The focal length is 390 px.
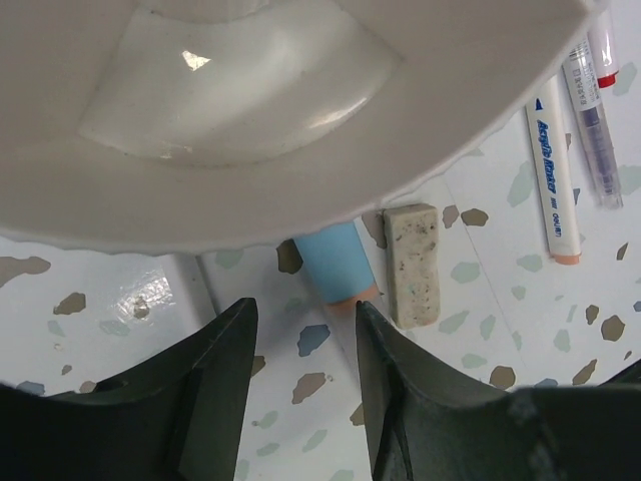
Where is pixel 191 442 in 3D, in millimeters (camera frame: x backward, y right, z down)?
(-72, -25, 37)

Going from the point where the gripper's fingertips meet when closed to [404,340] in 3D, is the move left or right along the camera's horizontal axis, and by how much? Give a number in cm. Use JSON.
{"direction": "right", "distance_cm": 2.8}

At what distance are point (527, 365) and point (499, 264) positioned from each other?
6.8cm

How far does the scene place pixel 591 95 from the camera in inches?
6.36

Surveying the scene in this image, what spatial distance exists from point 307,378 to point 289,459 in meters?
0.05

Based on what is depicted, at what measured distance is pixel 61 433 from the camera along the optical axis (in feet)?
0.14

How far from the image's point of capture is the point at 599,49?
157 millimetres

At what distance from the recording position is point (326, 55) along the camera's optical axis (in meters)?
0.12

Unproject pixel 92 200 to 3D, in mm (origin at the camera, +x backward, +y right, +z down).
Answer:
(-69, -42, -8)

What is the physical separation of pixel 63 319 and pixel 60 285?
15 millimetres

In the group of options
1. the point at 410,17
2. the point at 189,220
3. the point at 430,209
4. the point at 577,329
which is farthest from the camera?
the point at 577,329

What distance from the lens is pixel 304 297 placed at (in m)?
0.17

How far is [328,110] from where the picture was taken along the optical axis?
121 mm

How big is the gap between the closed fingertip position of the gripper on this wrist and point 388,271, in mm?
44

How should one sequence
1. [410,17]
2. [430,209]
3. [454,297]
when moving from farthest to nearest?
1. [454,297]
2. [430,209]
3. [410,17]

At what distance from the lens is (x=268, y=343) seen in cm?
17.4

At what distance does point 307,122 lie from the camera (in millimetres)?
121

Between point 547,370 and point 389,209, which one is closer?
point 389,209

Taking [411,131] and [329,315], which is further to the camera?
[329,315]

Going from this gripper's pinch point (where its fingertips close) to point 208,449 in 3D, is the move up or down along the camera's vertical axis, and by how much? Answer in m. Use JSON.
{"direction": "down", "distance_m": 0.020}

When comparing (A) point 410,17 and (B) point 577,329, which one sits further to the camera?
(B) point 577,329

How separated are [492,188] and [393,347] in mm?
108

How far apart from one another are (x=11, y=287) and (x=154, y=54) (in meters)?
0.10

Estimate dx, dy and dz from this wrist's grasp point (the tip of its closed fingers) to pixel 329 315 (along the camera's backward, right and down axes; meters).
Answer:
(-0.024, 0.009, 0.007)

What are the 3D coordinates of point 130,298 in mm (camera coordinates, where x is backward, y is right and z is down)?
(-154, -78, 22)

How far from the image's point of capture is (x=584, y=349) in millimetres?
219

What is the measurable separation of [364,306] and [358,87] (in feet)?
0.23
